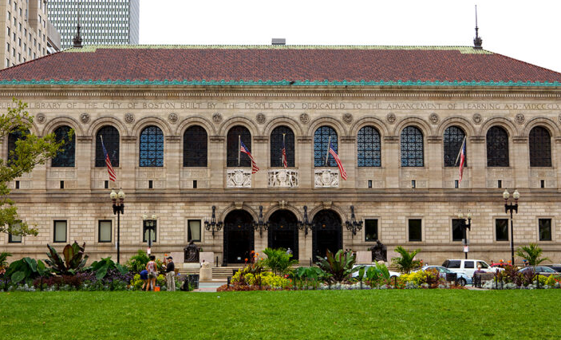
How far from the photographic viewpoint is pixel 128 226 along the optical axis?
48.9 m

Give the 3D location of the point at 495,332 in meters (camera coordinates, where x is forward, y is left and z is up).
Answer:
(17.64, -5.79, -4.36)

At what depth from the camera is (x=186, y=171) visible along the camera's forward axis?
4956 centimetres

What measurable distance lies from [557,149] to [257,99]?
2331cm

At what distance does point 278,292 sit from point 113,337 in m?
10.1

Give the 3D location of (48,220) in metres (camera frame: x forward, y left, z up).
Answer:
(48.61, 17.24, -3.76)

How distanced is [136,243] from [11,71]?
16800 millimetres

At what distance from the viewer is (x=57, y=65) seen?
52.1m

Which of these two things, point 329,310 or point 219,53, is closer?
point 329,310

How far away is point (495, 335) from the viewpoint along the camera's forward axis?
17269 mm

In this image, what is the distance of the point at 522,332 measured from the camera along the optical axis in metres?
17.6

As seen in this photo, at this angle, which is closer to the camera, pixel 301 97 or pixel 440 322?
pixel 440 322

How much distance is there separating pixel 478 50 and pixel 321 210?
69.4 feet

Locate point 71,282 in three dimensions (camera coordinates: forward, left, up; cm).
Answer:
(2771, 884, -474)

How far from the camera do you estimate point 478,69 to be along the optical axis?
52.9 meters

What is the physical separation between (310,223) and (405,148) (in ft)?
31.0

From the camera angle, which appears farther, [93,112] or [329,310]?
[93,112]

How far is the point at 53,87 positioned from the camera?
48.9 m

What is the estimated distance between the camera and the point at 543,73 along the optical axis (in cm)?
5233

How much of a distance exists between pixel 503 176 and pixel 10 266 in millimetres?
36194

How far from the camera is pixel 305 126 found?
1961 inches
